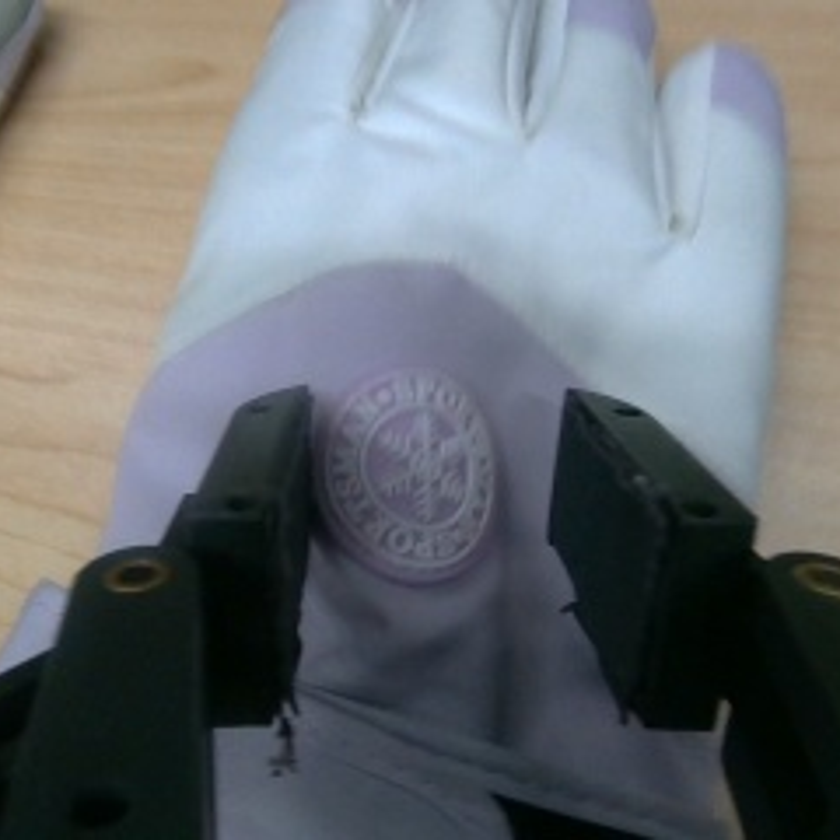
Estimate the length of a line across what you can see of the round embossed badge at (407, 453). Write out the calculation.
True size ≈ 2.9 cm
Edges: (407, 372), (407, 579)
Apparent size = 579 - 372 = 207 px
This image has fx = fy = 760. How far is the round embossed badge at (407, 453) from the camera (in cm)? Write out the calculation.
Depth = focal length · true size / apparent size = 760 · 2.9 / 207 = 10.6 cm
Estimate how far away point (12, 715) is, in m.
0.06
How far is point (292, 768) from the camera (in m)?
0.09
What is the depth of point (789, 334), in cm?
15.2
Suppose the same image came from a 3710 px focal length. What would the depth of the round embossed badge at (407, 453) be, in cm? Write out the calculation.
Depth = focal length · true size / apparent size = 3710 · 2.9 / 207 = 52.0 cm
